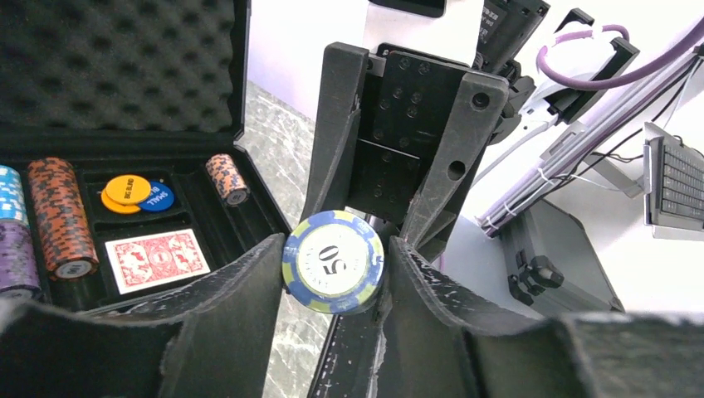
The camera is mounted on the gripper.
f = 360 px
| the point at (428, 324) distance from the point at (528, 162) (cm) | 83 |
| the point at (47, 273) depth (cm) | 32 |
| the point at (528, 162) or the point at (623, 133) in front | point at (623, 133) |
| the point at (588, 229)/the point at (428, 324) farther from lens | point at (588, 229) |
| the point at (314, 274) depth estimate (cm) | 13 |
